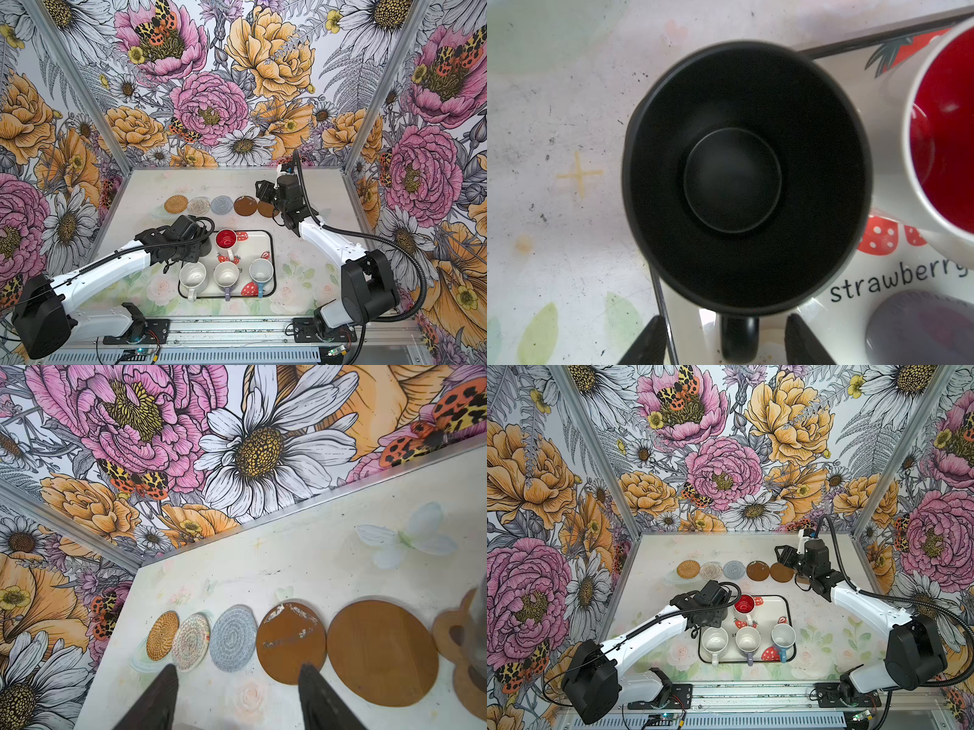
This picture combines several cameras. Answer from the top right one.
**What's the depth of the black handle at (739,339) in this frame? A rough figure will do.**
10 centimetres

